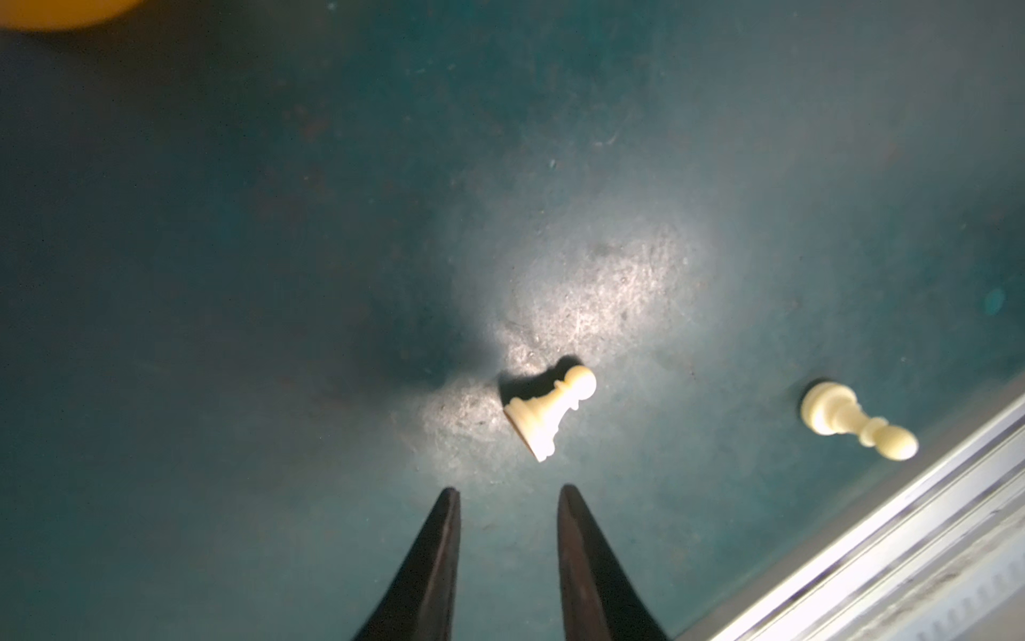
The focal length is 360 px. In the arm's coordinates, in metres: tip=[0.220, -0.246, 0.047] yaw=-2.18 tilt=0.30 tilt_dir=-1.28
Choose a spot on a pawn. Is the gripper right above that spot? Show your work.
Pawn: at (552, 411)
Spot straight below the gripper: (489, 436)
Offset right in the picture ≈ 0.020 m
Offset up in the picture ≈ 0.012 m
Picture right, in the arm's axes = (cos(yaw), sin(yaw)) = (cos(-2.18), sin(-2.18)) = (-0.572, -0.820)
Picture up, in the arm's axes = (-sin(yaw), cos(yaw)) = (0.820, -0.572)
Move = offset right × picture right + offset up × picture up = 0.020 × (-0.572, -0.820) + 0.012 × (0.820, -0.572) = (-0.002, -0.023) m
New position = tip + move = (0.220, -0.246) + (-0.002, -0.023) = (0.218, -0.269) m
Length of the move = √((-0.002)² + (-0.023)²) = 0.023 m
Lined up (within 0.02 m)? 0.023 ≥ 0.02, so no
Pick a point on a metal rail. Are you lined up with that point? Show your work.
Metal rail: at (886, 528)
Spot straight below the gripper: (489, 436)
Offset right in the picture ≈ 0.202 m
Offset up in the picture ≈ -0.071 m
Picture right, in the arm's axes = (cos(yaw), sin(yaw)) = (cos(-2.18), sin(-2.18)) = (-0.572, -0.820)
Picture up, in the arm's axes = (-sin(yaw), cos(yaw)) = (0.820, -0.572)
Move = offset right × picture right + offset up × picture up = 0.202 × (-0.572, -0.820) + (-0.071) × (0.820, -0.572) = (-0.174, -0.125) m
New position = tip + move = (0.220, -0.246) + (-0.174, -0.125) = (0.046, -0.371) m
Length of the move = √((-0.174)² + (-0.125)²) = 0.214 m
Lined up (within 0.02 m)? 0.214 ≥ 0.02, so no
